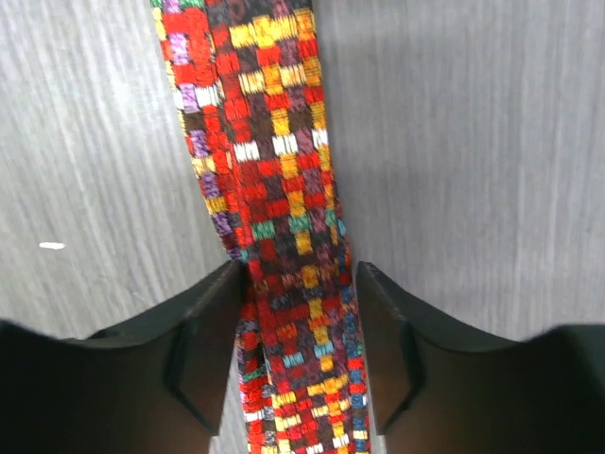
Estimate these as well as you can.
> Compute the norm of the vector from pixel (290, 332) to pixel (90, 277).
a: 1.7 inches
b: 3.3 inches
b
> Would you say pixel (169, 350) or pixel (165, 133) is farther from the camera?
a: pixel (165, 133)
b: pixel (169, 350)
a
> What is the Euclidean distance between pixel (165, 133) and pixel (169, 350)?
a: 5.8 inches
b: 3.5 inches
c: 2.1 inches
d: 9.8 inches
b
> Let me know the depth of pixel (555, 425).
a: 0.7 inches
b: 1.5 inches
b
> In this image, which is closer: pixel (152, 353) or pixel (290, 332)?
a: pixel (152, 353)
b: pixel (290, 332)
a
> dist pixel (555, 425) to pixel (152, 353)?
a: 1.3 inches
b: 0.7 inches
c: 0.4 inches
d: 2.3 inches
d
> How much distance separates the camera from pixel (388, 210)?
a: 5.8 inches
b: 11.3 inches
a
